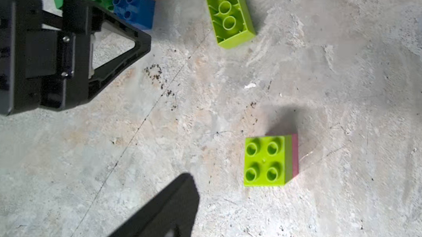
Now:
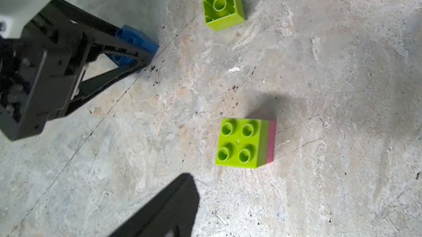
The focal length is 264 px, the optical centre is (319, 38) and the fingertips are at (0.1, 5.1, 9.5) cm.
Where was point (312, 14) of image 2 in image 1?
[322, 22]
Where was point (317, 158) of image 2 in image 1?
[342, 166]
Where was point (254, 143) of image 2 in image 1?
[280, 160]
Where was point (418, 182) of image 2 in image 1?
out of view
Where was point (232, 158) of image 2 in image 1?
[260, 177]
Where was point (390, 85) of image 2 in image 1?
[408, 85]
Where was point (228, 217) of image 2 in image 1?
[260, 233]
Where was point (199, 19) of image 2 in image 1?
[209, 39]
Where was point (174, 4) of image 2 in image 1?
[183, 26]
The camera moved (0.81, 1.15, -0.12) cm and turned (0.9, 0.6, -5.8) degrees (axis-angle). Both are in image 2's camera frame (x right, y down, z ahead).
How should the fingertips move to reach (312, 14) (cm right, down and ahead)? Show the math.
In image 1: (322, 22)
Lens distortion: small
With the camera's turn undone = (322, 22) rotated by (-0.9, -0.6, 5.8) degrees = (321, 26)
Disparity in y = 26 − 14 = 12 px
Pixels from centre = 26 − 38 = -12 px
Depth = (focal length × move down − pixels from centre × move ahead) ÷ disparity = (264 × 1.15 − (-12) × (-0.12)) ÷ 12 = (303.6 − 1.44) ÷ 12 = 302.16 ÷ 12 = 25.2 cm
Right of the camera ≈ -0.7 cm
Down from the camera ≈ -2.1 cm
From the fingertips = (right, down, depth) − fingertips = (-0.7, -2.1, 25.2) − (0.1, 5.1, 9.5) = (-0.8, -7.2, 15.7) cm
Between the fingers? no
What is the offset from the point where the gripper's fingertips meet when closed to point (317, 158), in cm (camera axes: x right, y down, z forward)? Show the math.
In image 1: (342, 166)
Lens distortion: small
With the camera's turn undone = (342, 166) rotated by (-0.9, -0.6, 5.8) degrees = (326, 173)
Disparity in y = 173 − 158 = 15 px
Pixels from centre = 173 − 38 = 135 px
Depth = (focal length × move down − pixels from centre × move ahead) ÷ disparity = (264 × 1.15 − 135 × (-0.12)) ÷ 15 = (303.6 − (-16.2)) ÷ 15 = 319.8 ÷ 15 = 21.3 cm
Right of the camera ≈ -0.2 cm
Down from the camera ≈ 9.0 cm
From the fingertips = (right, down, depth) − fingertips = (-0.2, 9.0, 21.3) − (0.1, 5.1, 9.5) = (-0.3, 3.9, 11.8) cm
Between the fingers? no
